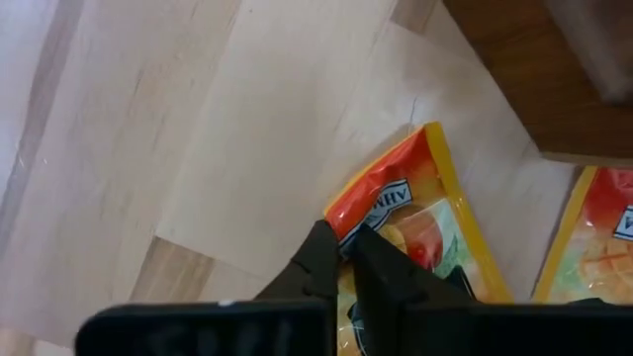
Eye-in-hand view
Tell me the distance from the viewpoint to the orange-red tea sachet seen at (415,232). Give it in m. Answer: Maybe 0.094 m.
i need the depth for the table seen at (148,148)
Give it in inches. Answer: Somewhere near 3.3 in.
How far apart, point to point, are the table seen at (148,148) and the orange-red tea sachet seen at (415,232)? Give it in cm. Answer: My estimate is 7.8 cm.
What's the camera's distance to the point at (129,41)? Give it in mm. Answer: The point at (129,41) sits about 79 mm away.
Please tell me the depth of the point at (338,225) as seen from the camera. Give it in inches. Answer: I'd say 3.6 in.
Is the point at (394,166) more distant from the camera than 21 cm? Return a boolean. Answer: False
